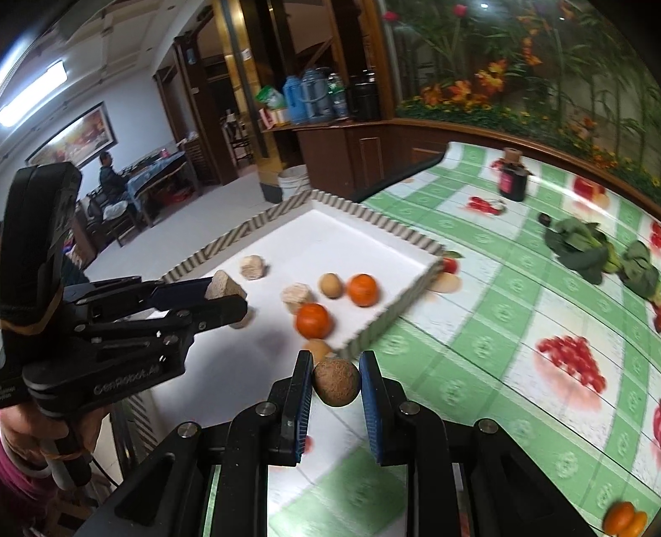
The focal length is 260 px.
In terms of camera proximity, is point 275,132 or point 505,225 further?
point 275,132

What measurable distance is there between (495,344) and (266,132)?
7.018 ft

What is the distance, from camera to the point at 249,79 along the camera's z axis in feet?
5.217

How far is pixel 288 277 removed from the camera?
296 mm

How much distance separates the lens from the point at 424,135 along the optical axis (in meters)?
1.168

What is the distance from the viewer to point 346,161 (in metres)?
1.448

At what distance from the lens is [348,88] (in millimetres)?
1240

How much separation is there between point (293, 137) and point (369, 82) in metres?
0.929

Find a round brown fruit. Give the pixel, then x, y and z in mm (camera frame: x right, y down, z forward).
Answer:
(335, 382), at (2, 48, 102)

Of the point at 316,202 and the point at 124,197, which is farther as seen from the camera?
the point at 124,197

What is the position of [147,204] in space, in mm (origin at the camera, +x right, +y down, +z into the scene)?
(-2627, -994, 2998)

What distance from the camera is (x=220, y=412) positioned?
182 mm

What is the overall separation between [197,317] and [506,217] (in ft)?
1.411

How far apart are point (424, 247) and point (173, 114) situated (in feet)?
16.093

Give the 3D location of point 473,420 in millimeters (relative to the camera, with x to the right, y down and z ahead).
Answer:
(108, 111, 148)

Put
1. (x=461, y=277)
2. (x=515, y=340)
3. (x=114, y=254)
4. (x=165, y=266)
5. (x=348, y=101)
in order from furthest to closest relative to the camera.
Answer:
(x=114, y=254), (x=165, y=266), (x=348, y=101), (x=461, y=277), (x=515, y=340)

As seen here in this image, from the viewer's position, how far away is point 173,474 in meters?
0.040

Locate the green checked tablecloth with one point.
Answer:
(496, 331)

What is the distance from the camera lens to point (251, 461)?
0.163ft

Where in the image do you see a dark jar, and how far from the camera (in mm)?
(513,181), 359 mm
